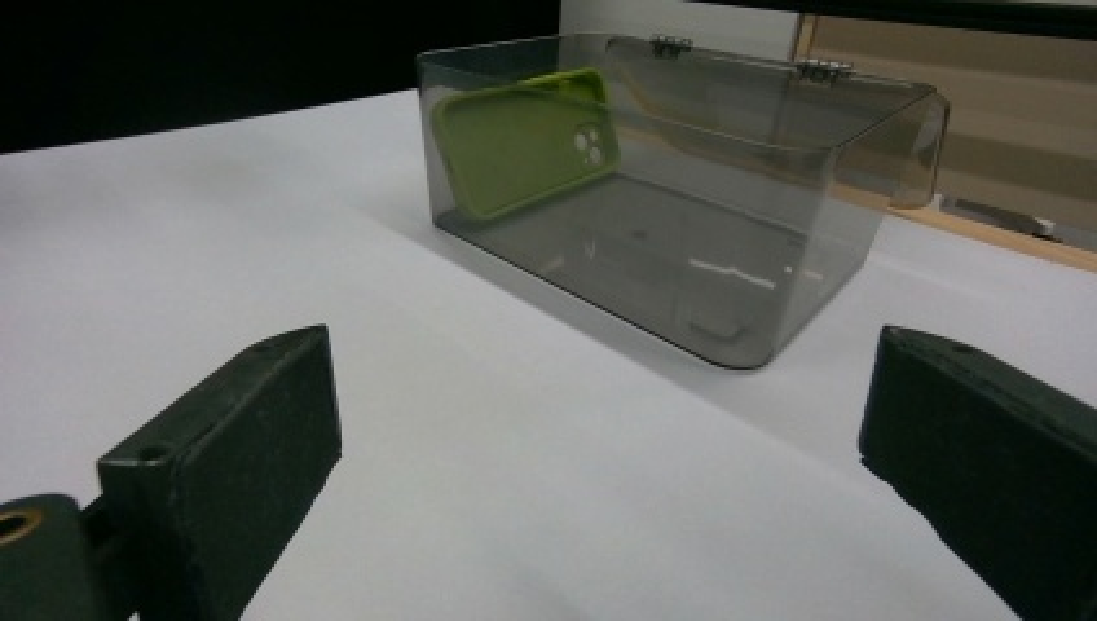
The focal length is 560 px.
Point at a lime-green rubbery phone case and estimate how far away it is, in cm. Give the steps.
Pixel: (523, 135)
Opposite edges: (511, 85), (545, 194)
Size in the image = √((545 − 511)² + (194 − 85)²) = 114 px
True size ≈ 5.2 cm
Depth = focal length × true size / size in the image = 560 × 5.2 / 114 = 25.5 cm
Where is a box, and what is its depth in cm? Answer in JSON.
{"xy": [650, 166], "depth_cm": 22.6}
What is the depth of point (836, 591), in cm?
16.3
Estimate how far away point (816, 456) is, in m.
0.206
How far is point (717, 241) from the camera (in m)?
0.220
